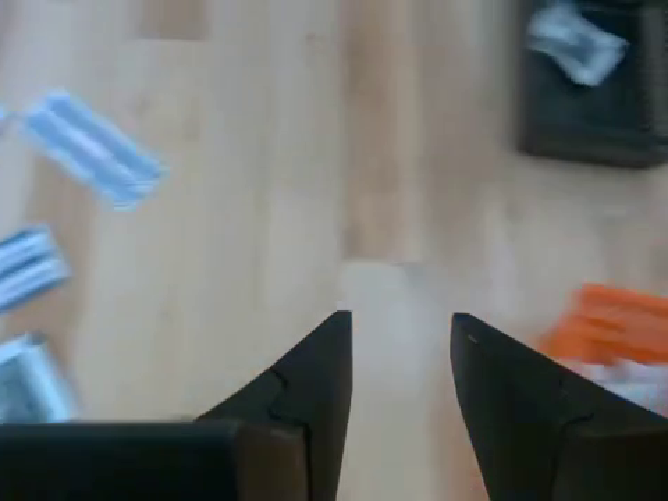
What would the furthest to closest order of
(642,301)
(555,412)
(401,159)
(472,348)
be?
(401,159), (642,301), (472,348), (555,412)

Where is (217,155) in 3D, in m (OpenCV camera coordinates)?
(-0.067, -0.056, 0.268)

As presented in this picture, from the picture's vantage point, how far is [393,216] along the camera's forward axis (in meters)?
0.26

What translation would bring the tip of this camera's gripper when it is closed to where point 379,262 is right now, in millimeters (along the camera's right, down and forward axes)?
(9, -12, 142)

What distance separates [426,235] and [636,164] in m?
0.14

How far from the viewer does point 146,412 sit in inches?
8.82

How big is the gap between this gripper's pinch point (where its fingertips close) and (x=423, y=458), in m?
0.14

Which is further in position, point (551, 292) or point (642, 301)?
point (551, 292)

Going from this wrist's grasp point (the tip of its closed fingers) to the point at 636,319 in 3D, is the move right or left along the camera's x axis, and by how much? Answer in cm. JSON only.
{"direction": "right", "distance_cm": 11.7}

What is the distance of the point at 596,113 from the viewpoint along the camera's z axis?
28.2 centimetres

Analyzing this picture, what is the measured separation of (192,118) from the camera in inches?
10.81

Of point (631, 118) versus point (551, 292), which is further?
point (631, 118)

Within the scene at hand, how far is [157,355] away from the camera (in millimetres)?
232

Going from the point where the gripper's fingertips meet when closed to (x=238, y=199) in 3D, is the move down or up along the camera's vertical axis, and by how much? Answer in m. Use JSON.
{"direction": "up", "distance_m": 0.048}

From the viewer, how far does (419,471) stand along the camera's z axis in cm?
21.8

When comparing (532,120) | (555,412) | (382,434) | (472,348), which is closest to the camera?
(555,412)

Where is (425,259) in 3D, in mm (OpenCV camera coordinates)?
(51, 5, 251)

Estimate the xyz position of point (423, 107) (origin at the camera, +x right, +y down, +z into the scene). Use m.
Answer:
(0.057, -0.090, 0.281)

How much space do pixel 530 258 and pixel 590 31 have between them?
0.17 meters

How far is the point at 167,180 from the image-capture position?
0.26 m

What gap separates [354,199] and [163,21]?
6.79 inches

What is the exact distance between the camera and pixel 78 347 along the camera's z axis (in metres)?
0.23

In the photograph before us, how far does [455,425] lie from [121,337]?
0.17 m

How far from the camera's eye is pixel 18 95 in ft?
0.91

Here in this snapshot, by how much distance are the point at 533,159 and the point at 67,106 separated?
28.2 cm

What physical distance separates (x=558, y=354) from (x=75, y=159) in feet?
0.91

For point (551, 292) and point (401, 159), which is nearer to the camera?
point (551, 292)
